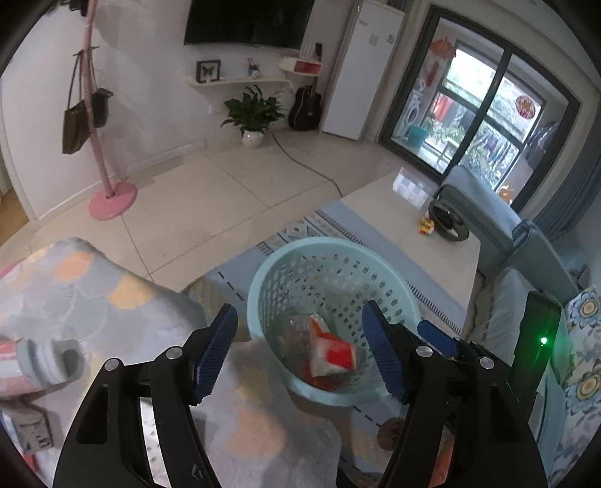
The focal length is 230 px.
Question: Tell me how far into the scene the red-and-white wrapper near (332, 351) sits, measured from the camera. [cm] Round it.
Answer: It's about 37 cm away.

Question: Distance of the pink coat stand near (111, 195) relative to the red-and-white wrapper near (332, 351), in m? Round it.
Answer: 1.57 m or so.

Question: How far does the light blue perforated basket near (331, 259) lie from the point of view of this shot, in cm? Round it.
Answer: 41 cm.

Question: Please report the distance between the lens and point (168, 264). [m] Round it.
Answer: Point (168, 264) sits about 0.98 m away.

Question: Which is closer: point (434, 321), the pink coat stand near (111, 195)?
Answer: Point (434, 321).

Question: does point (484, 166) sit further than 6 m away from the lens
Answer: No

